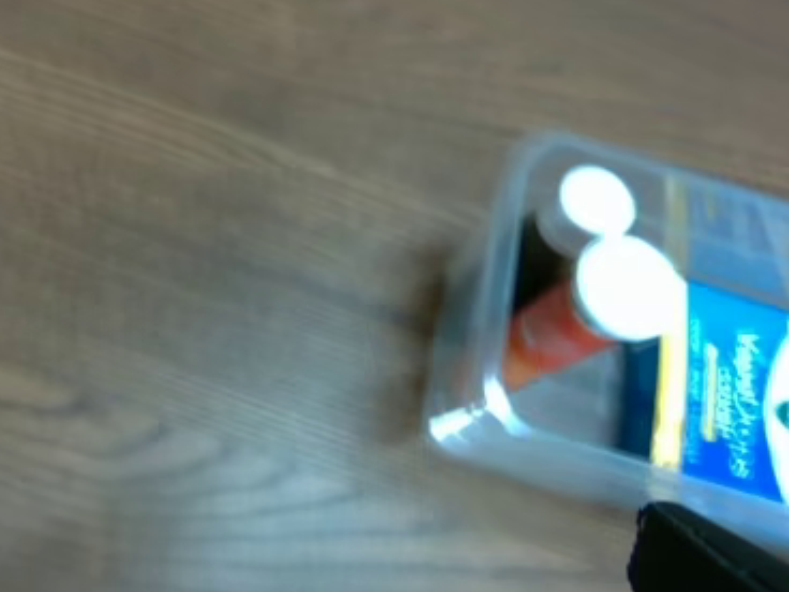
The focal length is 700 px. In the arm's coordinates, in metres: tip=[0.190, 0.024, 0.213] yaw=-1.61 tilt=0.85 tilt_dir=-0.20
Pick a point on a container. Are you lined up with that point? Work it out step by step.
Container: pixel (751, 245)
Spot straight below the gripper: (201, 544)
Error right in the image ≈ 0.230 m
Error up in the image ≈ 0.126 m
Image right, in the arm's axes = (cos(yaw), sin(yaw)) = (cos(-1.61), sin(-1.61)) = (-0.039, -0.999)
Image up, in the arm's axes = (-sin(yaw), cos(yaw)) = (0.999, -0.039)
Move = error right × image right + error up × image up = 0.230 × (-0.039, -0.999) + 0.126 × (0.999, -0.039) = (0.117, -0.235) m
Target = tip + move = (0.190, 0.024) + (0.117, -0.235) = (0.307, -0.211) m
Distance to move = √(0.117² + (-0.235)²) = 0.263 m
Lined up (within 0.02 m)? 0.263 ≥ 0.02, so no
